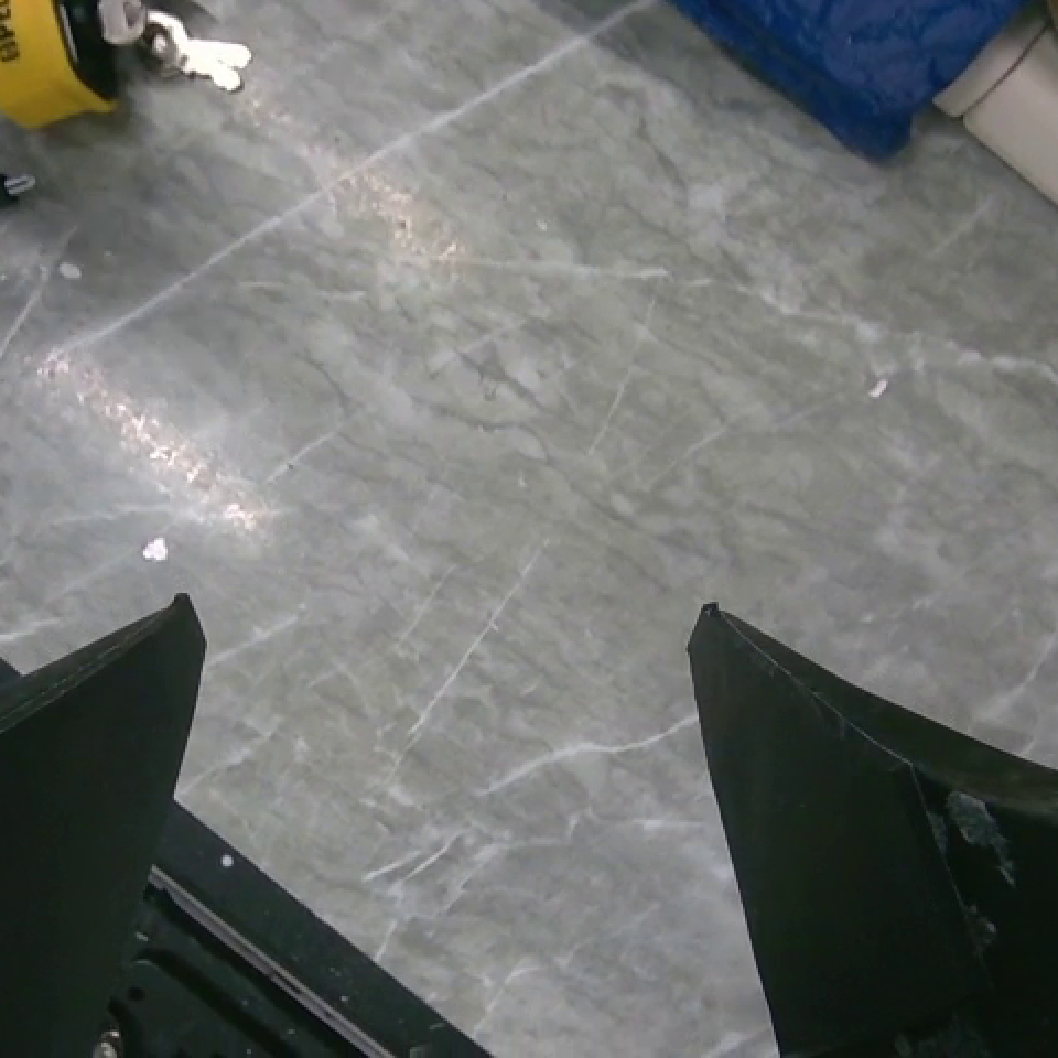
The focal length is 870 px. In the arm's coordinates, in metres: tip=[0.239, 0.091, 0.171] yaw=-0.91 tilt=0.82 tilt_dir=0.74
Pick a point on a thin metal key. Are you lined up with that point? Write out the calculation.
Thin metal key: at (219, 60)
Spot straight below the gripper: (499, 550)
Offset right in the picture ≈ -0.100 m
Offset up in the picture ≈ 0.173 m
Picture right, in the arm's axes = (cos(yaw), sin(yaw)) = (cos(-0.91), sin(-0.91)) = (0.614, -0.790)
Picture up, in the arm's axes = (-sin(yaw), cos(yaw)) = (0.790, 0.614)
Move = offset right * picture right + offset up * picture up = -0.100 * (0.614, -0.790) + 0.173 * (0.790, 0.614) = (0.075, 0.185) m
New position = tip + move = (0.239, 0.091) + (0.075, 0.185) = (0.314, 0.276) m
Length of the move = sqrt(0.075^2 + 0.185^2) = 0.200 m
Lined up (within 0.02 m)? 0.200 >= 0.02, so no
